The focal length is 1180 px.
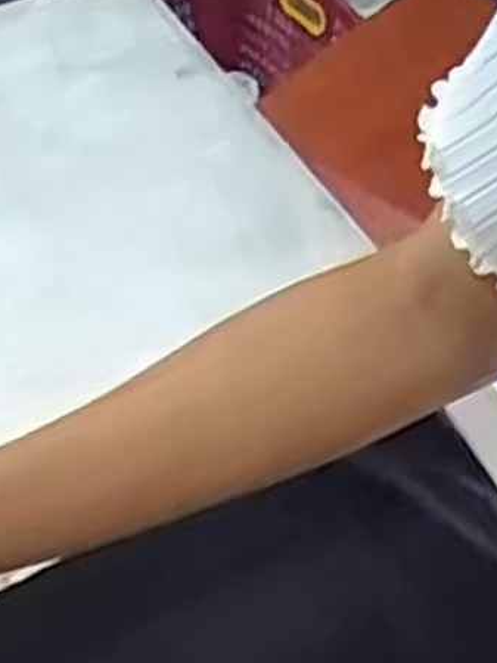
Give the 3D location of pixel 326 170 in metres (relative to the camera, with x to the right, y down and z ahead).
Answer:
(0.059, -0.122, 0.887)

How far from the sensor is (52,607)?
0.444m

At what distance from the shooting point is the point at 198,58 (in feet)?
2.208

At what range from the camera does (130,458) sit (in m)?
0.403

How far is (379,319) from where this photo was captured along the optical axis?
15.68 inches

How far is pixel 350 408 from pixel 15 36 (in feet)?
1.233

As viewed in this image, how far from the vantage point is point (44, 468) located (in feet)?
1.303

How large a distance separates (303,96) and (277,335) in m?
0.573

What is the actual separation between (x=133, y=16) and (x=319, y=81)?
12.07 inches

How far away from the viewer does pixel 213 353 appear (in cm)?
40.9

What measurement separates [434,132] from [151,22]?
37.3 cm

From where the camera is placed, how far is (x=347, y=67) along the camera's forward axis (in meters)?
1.005

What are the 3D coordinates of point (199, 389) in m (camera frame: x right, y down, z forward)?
(-0.016, 0.019, 0.406)

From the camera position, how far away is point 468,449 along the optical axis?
46.6cm

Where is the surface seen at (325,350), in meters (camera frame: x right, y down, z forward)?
(0.026, 0.006, 0.404)

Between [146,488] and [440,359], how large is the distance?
108 millimetres

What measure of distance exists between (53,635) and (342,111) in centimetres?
58.5

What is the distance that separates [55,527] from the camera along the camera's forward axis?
0.400 metres
